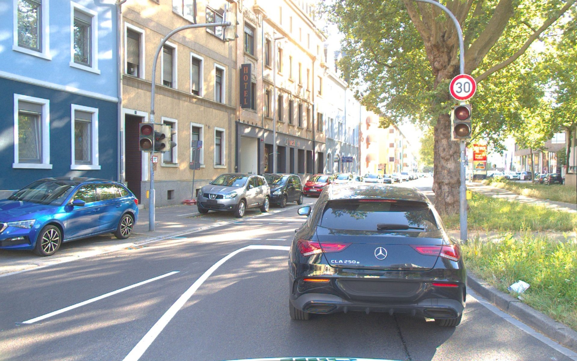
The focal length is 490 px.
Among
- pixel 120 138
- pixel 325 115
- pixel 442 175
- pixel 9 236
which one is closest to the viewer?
pixel 9 236

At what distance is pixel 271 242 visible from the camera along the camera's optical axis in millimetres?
11536

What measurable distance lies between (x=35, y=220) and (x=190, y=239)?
12.5ft

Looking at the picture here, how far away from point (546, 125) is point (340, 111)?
2242cm

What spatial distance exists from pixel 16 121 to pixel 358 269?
13579mm

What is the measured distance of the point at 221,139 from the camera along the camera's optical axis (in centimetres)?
2740

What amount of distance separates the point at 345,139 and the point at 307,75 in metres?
16.4

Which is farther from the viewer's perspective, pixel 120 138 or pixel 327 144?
pixel 327 144

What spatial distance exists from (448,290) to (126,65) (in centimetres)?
2057

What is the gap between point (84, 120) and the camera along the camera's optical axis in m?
17.3

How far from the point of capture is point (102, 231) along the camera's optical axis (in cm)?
1174

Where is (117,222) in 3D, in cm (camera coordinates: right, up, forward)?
(-441, -106, 1214)

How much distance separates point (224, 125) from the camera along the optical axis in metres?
27.4

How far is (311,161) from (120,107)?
88.8 feet

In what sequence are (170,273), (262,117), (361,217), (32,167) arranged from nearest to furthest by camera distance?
(361,217) < (170,273) < (32,167) < (262,117)

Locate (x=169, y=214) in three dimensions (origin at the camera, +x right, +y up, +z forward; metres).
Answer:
(-4.74, -1.33, 18.55)

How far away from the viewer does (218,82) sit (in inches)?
1080

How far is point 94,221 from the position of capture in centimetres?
1133

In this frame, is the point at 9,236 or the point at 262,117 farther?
the point at 262,117

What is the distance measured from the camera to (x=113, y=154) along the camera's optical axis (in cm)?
1850

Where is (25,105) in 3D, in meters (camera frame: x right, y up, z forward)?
(-8.18, 2.09, 14.82)

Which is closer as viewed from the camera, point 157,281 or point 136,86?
point 157,281

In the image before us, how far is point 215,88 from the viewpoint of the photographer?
26.5 metres
